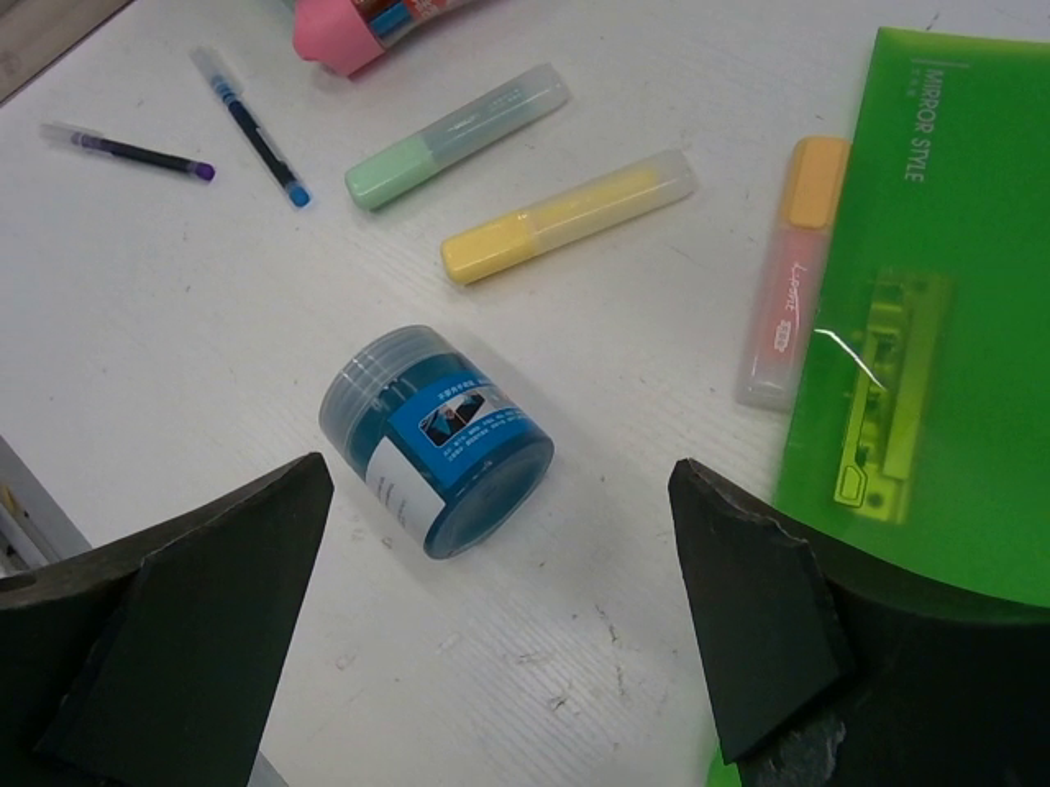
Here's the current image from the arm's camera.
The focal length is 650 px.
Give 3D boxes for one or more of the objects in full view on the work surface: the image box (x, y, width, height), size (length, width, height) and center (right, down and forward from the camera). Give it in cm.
1. blue plastic jar: [320, 326, 235, 233], [7.3, 5.9, 6.4], [-3.2, 1.9, 25.8] cm
2. pink case with orange cap: [738, 136, 112, 276], [11.4, 2.2, 1.6], [11.0, -4.9, 26.2] cm
3. yellow tube: [441, 151, 255, 133], [11.6, 2.2, 1.7], [2.0, -7.8, 29.4] cm

